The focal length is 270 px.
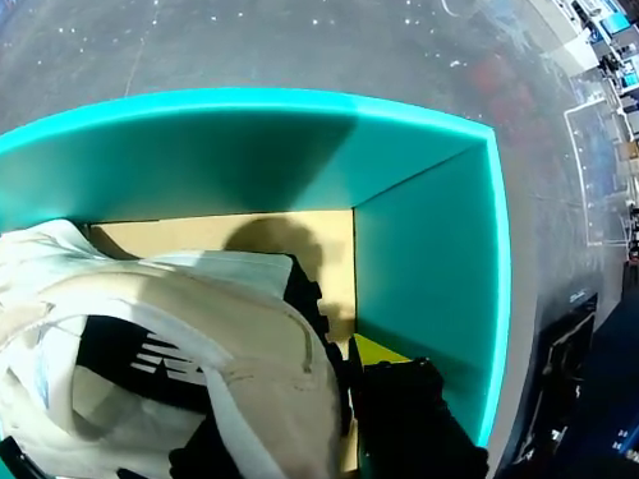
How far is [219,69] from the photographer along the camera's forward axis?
0.642 feet

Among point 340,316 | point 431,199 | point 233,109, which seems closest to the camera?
point 233,109

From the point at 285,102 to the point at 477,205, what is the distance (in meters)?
0.073

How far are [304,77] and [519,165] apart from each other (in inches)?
11.87

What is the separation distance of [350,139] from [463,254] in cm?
6.0

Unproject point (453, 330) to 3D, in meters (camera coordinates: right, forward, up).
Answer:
(0.055, 0.098, -0.038)

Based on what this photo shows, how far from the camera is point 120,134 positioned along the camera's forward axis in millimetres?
57

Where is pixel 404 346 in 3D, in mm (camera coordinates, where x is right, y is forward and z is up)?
(46, 136, -59)

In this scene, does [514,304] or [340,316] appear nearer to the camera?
[340,316]

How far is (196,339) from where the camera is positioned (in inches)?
2.76

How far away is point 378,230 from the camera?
166mm

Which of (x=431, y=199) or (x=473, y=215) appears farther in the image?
(x=431, y=199)

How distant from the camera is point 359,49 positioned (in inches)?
9.14

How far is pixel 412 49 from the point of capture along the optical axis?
0.821ft

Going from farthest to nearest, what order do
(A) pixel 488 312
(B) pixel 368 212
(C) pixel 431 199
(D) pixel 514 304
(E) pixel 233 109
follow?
(D) pixel 514 304 → (B) pixel 368 212 → (C) pixel 431 199 → (A) pixel 488 312 → (E) pixel 233 109

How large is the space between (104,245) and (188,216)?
0.078m

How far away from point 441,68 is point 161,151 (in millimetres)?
330

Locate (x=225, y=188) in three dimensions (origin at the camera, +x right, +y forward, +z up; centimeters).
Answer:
(-4.4, 12.1, 2.4)

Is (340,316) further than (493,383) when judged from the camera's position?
Yes

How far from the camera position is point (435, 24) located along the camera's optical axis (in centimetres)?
26.5

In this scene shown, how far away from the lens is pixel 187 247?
0.576ft

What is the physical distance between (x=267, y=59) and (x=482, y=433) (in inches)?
11.87

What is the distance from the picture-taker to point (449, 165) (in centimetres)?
9.8
